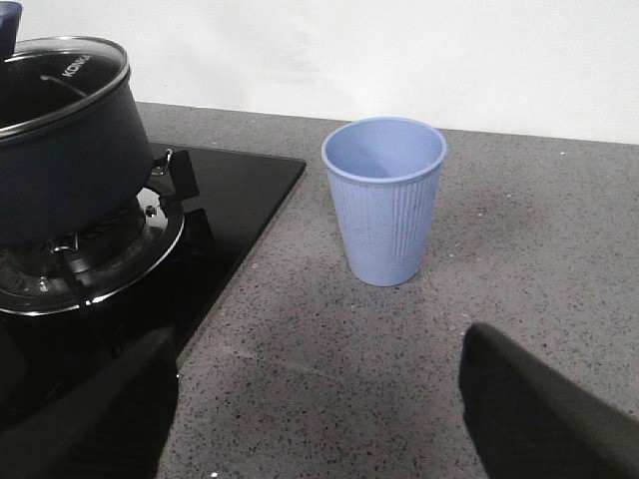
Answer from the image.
> For the fingers to point straight at the pot seen at column 76, row 157, how much horizontal and vertical travel is needed?
left: 0.158 meters and up: 0.002 meters
> How big is the sideways gap from the hand to the pale blue ribbed cup seen at column 384, row 160, and which way?
right: 0.049 meters
> What advance is still needed to bring the fingertips level with the pot seen at column 76, row 157?
0.221 meters
> How far must the end effector move forward until its tips are level with the pale blue ribbed cup seen at column 384, row 160?
0.260 meters
